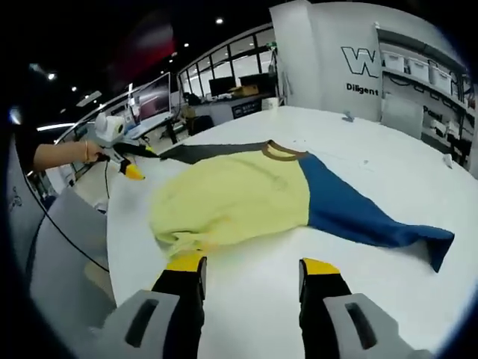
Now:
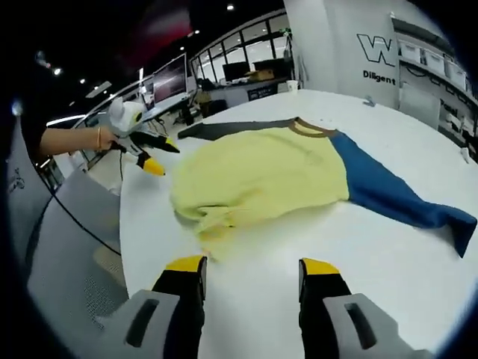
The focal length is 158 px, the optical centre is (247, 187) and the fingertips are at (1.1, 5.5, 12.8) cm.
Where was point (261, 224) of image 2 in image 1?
[227, 247]
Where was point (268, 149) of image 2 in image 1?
[239, 174]
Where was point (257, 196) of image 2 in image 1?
[224, 222]
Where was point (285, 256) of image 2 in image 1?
[254, 276]
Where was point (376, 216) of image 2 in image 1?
[336, 239]
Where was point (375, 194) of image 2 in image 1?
[336, 218]
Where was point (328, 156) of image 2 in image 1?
[295, 181]
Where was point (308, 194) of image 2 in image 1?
[269, 220]
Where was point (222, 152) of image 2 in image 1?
[198, 177]
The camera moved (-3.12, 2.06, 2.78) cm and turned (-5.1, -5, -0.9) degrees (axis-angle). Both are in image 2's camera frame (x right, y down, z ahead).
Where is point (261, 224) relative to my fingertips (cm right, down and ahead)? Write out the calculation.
In image 1: (227, 247)
Lens distortion: too large to triangulate
Estimated depth ≈ 19.5 cm
Right of the camera = (x - centre x) · depth / focal length = (261 - 247) · 19.5 / 158 = 1.7 cm
Down from the camera = (y - centre y) · depth / focal length = (224 - 187) · 19.5 / 158 = 4.6 cm
Offset = (right, down, depth) - fingertips = (1.7, 4.6, 19.5) - (1.1, 5.5, 12.8) = (0.6, -0.9, 6.7) cm
Is that point where the fingertips would close? no
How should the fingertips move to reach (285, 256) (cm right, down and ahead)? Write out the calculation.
In image 1: (254, 276)
Lens distortion: too large to triangulate
Estimated depth ≈ 15.8 cm
Right of the camera ≈ 4.1 cm
Down from the camera ≈ 7.5 cm
Offset = (right, down, depth) - fingertips = (4.1, 7.5, 15.8) - (1.1, 5.5, 12.8) = (3.0, 2.0, 3.0) cm
Is that point where the fingertips would close? no
